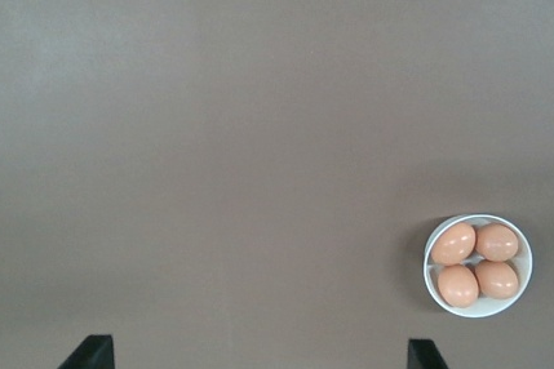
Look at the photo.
For alignment with the egg at 456,280, is a left correction of the hand required?
Nope

how far do the fingers have to go forward to get to the egg at 456,280
Answer in centimetres.
Approx. 37.1 centimeters

